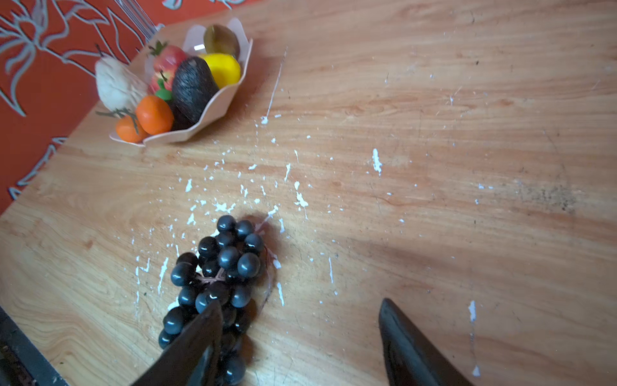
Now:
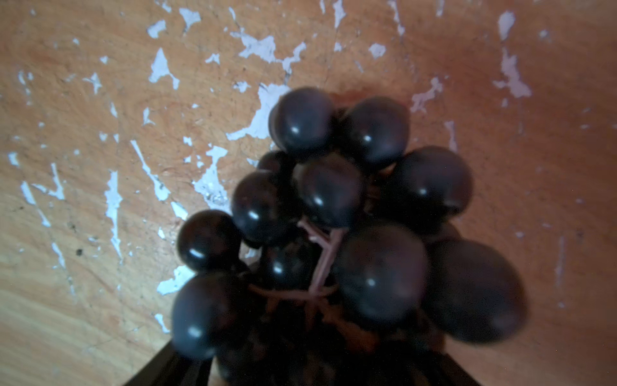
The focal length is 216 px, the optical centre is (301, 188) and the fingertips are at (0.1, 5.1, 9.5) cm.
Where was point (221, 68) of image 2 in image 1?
[209, 216]
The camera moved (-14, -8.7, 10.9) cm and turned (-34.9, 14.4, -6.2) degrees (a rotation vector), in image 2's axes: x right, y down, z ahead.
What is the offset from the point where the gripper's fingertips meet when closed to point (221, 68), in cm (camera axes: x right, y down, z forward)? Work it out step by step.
Same point in image 1: (209, 216)
Lens distortion: small
With the camera's turn undone = (209, 216) rotated by (34.9, -14.4, 6.2) degrees = (118, 49)
Shift in x = 118 - 221 = -103 px
Pixels from centre = 118 - 301 = -183 px
Depth = (focal length · move right - pixels from centre · move ahead) / shift = (216 · (-14) - (-183) · 10.9) / (-103) = (-3024 - (-1994.7)) / (-103) = -1029.3 / (-103) = 10.0 cm
Right of the camera ≈ -3.7 cm
Down from the camera ≈ -5.1 cm
From the fingertips = (right, down, depth) - fingertips = (-3.7, -5.1, 10.0) - (0.1, 5.1, 9.5) = (-3.8, -10.2, 0.5) cm
Between the fingers? no
